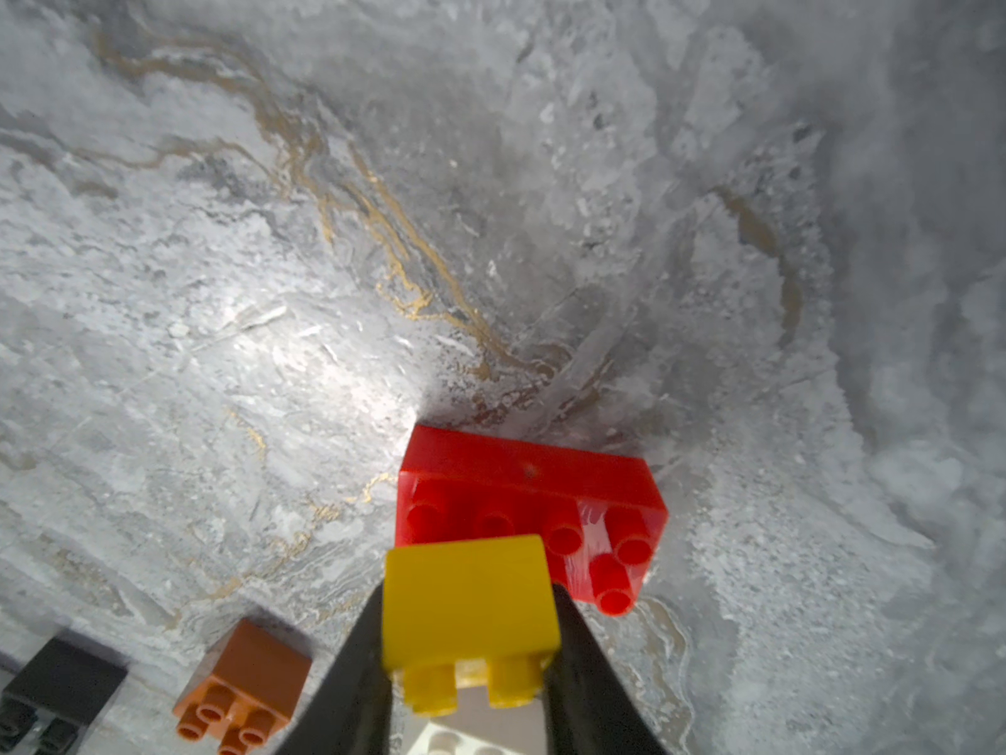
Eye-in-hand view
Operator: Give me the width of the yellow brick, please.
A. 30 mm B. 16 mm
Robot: A. 30 mm
